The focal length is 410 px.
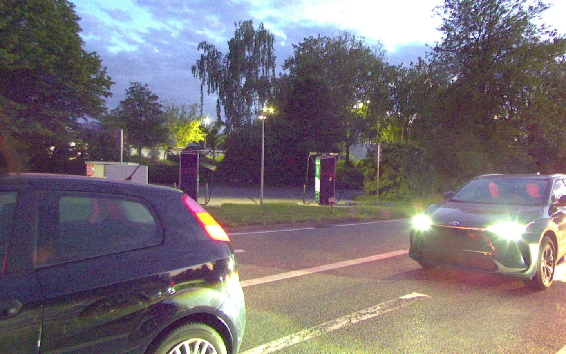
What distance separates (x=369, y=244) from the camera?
29.8ft

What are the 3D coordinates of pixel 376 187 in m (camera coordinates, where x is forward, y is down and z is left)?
(23.43, 0.59, -5.34)

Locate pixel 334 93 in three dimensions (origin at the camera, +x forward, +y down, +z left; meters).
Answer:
(38.33, -7.53, -4.84)

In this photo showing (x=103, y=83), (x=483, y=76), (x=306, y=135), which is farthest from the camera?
(x=306, y=135)

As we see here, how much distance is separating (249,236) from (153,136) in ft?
128

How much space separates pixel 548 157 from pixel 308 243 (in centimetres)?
3638

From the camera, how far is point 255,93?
38.0 metres

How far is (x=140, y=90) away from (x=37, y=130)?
2850cm

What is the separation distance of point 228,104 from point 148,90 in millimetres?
16101

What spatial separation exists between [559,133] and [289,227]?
1305 inches

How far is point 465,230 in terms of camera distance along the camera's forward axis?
5.75m

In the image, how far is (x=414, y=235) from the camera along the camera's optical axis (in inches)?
265

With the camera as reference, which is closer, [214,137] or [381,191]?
[381,191]

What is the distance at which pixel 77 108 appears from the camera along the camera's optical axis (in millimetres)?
24408

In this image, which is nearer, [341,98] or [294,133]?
[294,133]

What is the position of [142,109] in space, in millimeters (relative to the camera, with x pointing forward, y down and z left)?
(46236, -7493, 16193)

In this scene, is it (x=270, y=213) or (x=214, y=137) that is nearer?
(x=270, y=213)

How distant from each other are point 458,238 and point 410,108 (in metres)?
50.9

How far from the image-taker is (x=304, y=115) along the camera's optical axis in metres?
36.9

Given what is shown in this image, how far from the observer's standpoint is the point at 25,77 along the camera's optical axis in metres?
20.3

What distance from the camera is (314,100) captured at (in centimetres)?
3717

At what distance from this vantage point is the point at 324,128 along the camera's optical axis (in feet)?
120

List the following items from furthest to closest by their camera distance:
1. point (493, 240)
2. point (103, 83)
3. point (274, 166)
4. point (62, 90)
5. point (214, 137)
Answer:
point (214, 137) → point (274, 166) → point (103, 83) → point (62, 90) → point (493, 240)
